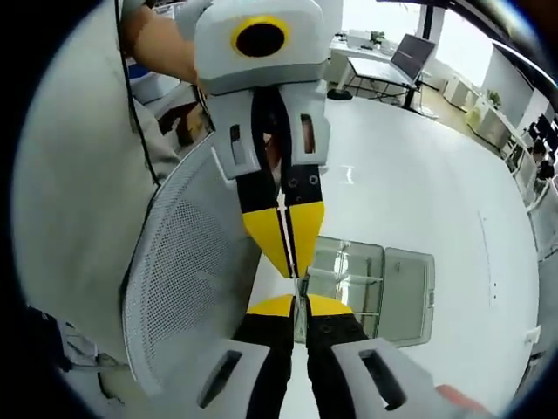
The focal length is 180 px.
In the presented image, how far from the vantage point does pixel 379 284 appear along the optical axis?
0.24 m

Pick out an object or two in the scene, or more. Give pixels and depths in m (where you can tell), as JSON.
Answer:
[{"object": "clear dual guide fixture", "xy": [370, 284]}, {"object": "white counter", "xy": [418, 200], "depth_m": 0.356}, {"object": "divider", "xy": [298, 286]}]

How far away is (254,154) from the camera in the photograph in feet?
0.34

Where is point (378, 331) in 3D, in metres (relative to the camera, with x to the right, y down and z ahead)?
(0.133, 0.183, 0.217)

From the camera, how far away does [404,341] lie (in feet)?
0.65

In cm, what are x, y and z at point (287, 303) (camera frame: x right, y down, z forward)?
(-0.3, 4.9, 9.1)

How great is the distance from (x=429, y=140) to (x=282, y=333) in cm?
71.0

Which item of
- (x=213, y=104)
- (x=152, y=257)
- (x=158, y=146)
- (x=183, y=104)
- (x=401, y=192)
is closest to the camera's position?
(x=213, y=104)

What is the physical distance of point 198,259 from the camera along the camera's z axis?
24.6 cm

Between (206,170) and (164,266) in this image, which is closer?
(164,266)

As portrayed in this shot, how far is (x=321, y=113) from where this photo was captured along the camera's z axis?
10.3 centimetres

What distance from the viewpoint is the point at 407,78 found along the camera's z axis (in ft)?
1.69

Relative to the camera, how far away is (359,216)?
340 mm

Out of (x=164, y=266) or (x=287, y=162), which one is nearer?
(x=287, y=162)

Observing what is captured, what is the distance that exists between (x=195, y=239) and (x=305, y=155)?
0.722 feet

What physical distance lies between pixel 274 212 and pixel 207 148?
20.9 cm

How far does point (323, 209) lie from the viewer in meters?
0.10
